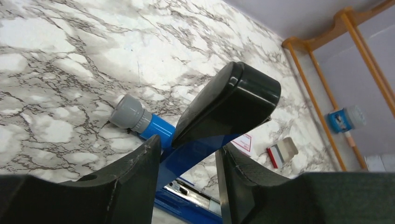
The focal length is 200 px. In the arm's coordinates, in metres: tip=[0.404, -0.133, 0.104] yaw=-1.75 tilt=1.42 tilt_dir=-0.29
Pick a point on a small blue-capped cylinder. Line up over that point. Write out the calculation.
Small blue-capped cylinder: at (140, 121)
Where the gripper would land: (140, 165)
Error right in the picture: about -0.018 m
Error up in the picture: about 0.035 m
Picture right, in the arm's axes = (cos(yaw), sin(yaw)) = (cos(-1.75), sin(-1.75)) = (-0.178, -0.984)
Picture up, in the arm's axes = (-sin(yaw), cos(yaw)) = (0.984, -0.178)
Move = error right * picture right + error up * picture up = -0.018 * (-0.178, -0.984) + 0.035 * (0.984, -0.178) = (0.038, 0.011) m
Target = tip + move = (0.404, -0.133) + (0.038, 0.011) = (0.442, -0.122) m
Distance to move = sqrt(0.038^2 + 0.011^2) = 0.040 m
Lined up before the move (within 0.02 m)? 0.040 >= 0.02, so no
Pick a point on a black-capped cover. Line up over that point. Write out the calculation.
Black-capped cover: at (228, 100)
Where the gripper would land: (140, 165)
Error right in the picture: about -0.029 m, after correcting for the viewing angle (in raw pixels, the point is right of the landing spot)
Error up in the picture: about -0.011 m, after correcting for the viewing angle (in raw pixels, the point is above the landing spot)
Picture right, in the arm's axes = (cos(yaw), sin(yaw)) = (cos(-1.75), sin(-1.75)) = (-0.178, -0.984)
Picture up, in the arm's axes = (-sin(yaw), cos(yaw)) = (0.984, -0.178)
Move = error right * picture right + error up * picture up = -0.029 * (-0.178, -0.984) + (-0.011) * (0.984, -0.178) = (-0.006, 0.030) m
Target = tip + move = (0.404, -0.133) + (-0.006, 0.030) = (0.398, -0.103) m
Distance to move = sqrt((-0.006)^2 + 0.030^2) = 0.031 m
Lined up before the move (within 0.02 m)? 0.031 >= 0.02, so no
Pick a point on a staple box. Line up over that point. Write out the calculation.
Staple box: at (241, 142)
Where the gripper would land: (140, 165)
Error right in the picture: about 0.149 m
Error up in the picture: about 0.057 m
Picture right, in the arm's axes = (cos(yaw), sin(yaw)) = (cos(-1.75), sin(-1.75)) = (-0.178, -0.984)
Picture up, in the arm's axes = (-sin(yaw), cos(yaw)) = (0.984, -0.178)
Move = error right * picture right + error up * picture up = 0.149 * (-0.178, -0.984) + 0.057 * (0.984, -0.178) = (0.030, -0.157) m
Target = tip + move = (0.404, -0.133) + (0.030, -0.157) = (0.434, -0.290) m
Distance to move = sqrt(0.030^2 + (-0.157)^2) = 0.160 m
Lined up before the move (within 0.02 m)? 0.160 >= 0.02, so no
